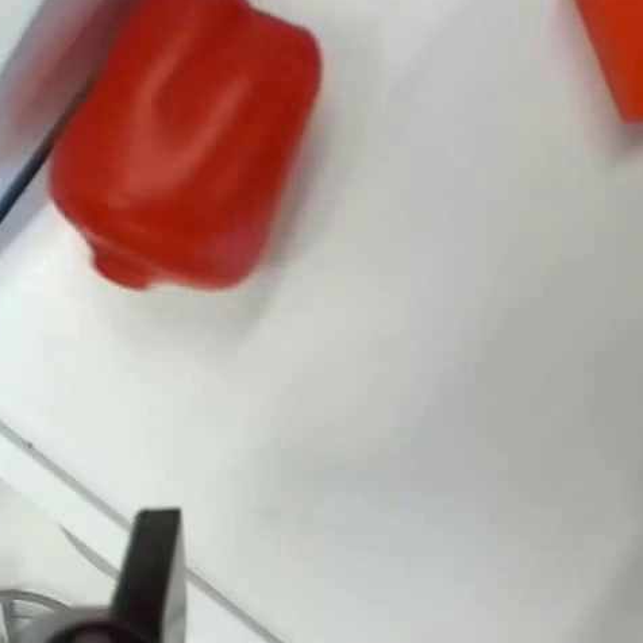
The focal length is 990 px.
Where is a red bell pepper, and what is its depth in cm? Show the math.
Position in the image: (176, 149)
Edges: (113, 280), (262, 13)
Size in the image = √((262 − 113)² + (280 − 13)²) = 306 px
Real size ≈ 5.4 cm
Distance from the camera = focal length × real size ÷ size in the image = 990 × 5.4 ÷ 306 = 17.5 cm
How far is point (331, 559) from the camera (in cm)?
21.1
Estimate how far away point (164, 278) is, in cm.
17.9
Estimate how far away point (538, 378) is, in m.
0.20
